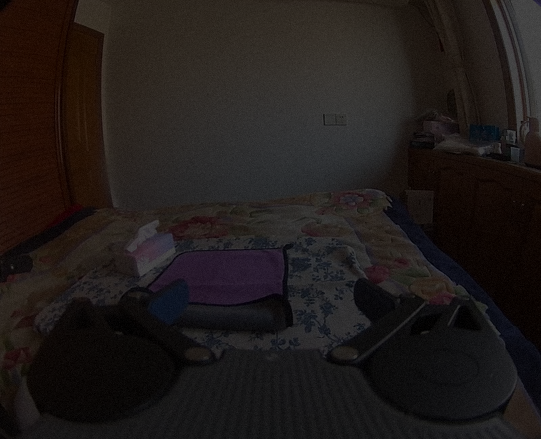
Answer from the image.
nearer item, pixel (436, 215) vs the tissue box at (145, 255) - The tissue box at (145, 255)
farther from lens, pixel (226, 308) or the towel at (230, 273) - The towel at (230, 273)
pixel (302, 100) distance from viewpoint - 163.0 centimetres
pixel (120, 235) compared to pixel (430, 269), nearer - Pixel (430, 269)
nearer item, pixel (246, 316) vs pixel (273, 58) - Pixel (246, 316)
